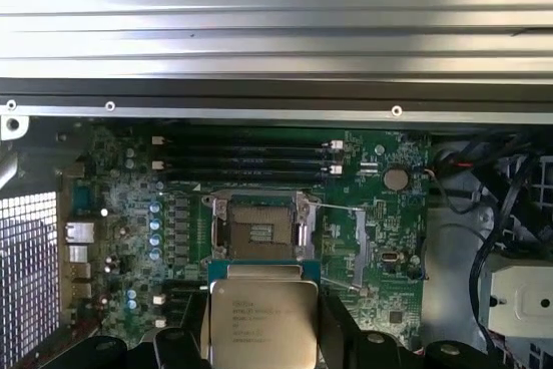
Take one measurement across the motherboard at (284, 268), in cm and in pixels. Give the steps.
Real size ≈ 30.5 cm
Endpoints: (66, 259), (423, 274)
Size in the image = √((423 - 66)² + (274 - 259)²) = 357 px
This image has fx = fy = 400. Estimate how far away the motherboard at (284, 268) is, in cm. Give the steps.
Depth = focal length · real size / size in the image = 400 · 30.5 / 357 = 34.2 cm
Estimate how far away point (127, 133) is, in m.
0.35
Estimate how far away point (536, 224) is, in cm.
29.0
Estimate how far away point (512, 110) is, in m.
0.19
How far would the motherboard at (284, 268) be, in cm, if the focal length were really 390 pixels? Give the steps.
Depth = focal length · real size / size in the image = 390 · 30.5 / 357 = 33.3 cm
